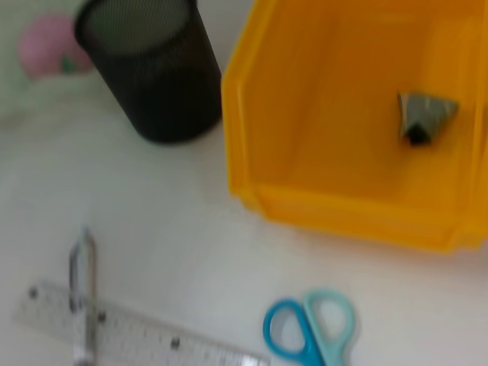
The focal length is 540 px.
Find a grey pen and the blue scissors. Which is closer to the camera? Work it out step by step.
Grey pen: at (82, 257), depth ≈ 36.4 cm
Blue scissors: at (321, 352), depth ≈ 30.5 cm
Compare the depths: 30.5 < 36.4
Closer to the camera: blue scissors
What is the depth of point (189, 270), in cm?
35.2
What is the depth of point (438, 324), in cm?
30.6
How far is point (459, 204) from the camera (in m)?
0.34
